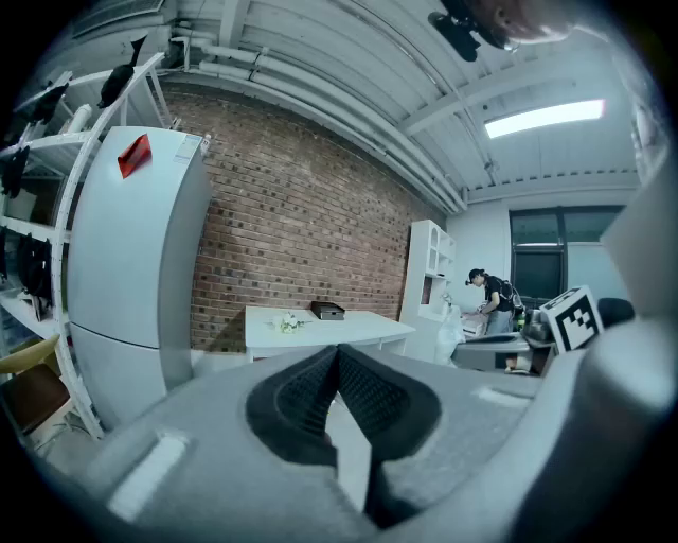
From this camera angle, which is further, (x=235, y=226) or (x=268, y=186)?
(x=268, y=186)

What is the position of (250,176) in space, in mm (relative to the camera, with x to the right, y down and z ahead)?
(-671, -710, 1031)

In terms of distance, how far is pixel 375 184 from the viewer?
169.8 cm

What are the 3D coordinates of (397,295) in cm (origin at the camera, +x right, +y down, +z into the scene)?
(76.8, 33.5, 200.3)

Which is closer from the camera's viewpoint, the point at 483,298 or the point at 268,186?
the point at 268,186

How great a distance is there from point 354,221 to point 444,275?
1.610 meters

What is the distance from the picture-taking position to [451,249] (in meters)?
2.310

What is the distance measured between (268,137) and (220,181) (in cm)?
56.0

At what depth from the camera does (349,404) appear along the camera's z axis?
0.262 ft

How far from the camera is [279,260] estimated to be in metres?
1.203

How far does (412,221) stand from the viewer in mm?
2110

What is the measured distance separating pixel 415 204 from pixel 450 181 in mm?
951

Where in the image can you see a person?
(489,302)

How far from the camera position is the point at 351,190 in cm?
152.4

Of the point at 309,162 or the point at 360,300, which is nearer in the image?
the point at 309,162

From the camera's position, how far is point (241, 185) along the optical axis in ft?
3.283

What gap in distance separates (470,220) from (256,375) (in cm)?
345.3

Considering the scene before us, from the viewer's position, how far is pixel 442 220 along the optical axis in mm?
2663
